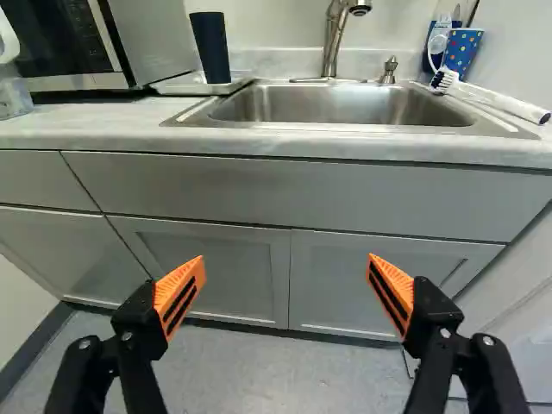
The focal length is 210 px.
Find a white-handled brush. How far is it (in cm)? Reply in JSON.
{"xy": [445, 82], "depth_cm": 50.3}
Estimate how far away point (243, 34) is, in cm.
72.9
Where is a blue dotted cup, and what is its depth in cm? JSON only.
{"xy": [462, 43], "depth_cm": 57.3}
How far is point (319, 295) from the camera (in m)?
0.65
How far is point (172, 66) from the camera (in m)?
0.58
